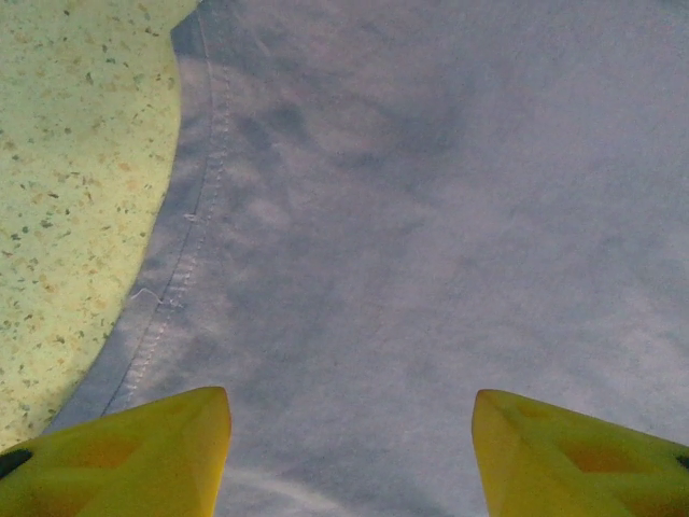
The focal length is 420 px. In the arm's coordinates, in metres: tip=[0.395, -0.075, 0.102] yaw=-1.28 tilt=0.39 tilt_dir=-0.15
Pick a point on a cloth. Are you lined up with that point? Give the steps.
Cloth: at (424, 209)
Where the gripper would land: (316, 313)
Error right in the picture ~ 0.046 m
Error up in the picture ~ 0.044 m
Picture right, in the arm's axes = (cos(yaw), sin(yaw)) = (cos(-1.28), sin(-1.28)) = (0.287, -0.958)
Picture up, in the arm's axes = (-sin(yaw), cos(yaw)) = (0.958, 0.287)
Move = error right * picture right + error up * picture up = 0.046 * (0.287, -0.958) + 0.044 * (0.958, 0.287) = (0.055, -0.031) m
Goal = tip + move = (0.395, -0.075) + (0.055, -0.031) = (0.450, -0.106) m
Distance to move = sqrt(0.055**2 + (-0.031)**2) = 0.063 m
Lined up (within 0.02 m)? 0.063 >= 0.02, so no
